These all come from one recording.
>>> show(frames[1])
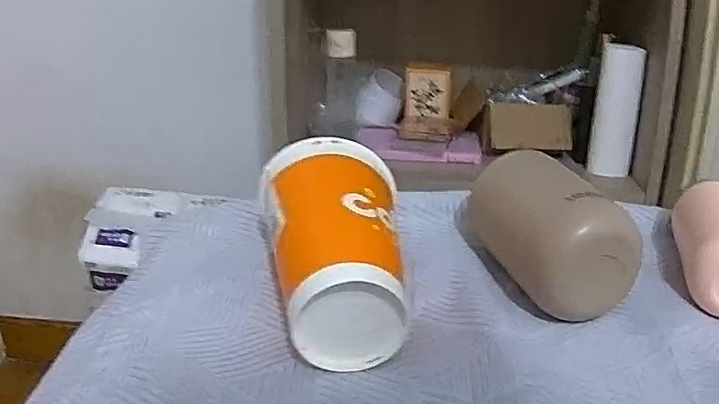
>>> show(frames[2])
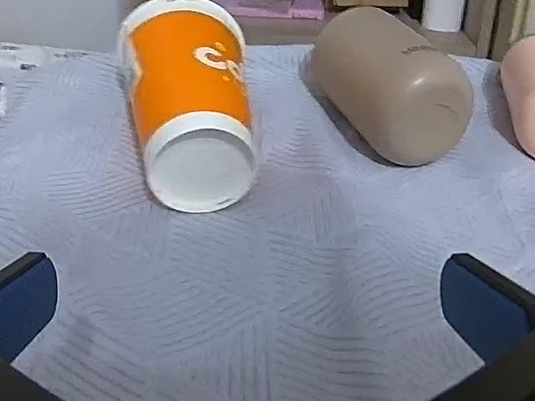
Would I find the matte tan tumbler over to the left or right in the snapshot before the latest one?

Right.

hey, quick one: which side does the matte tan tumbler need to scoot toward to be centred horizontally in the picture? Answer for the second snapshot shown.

Left.

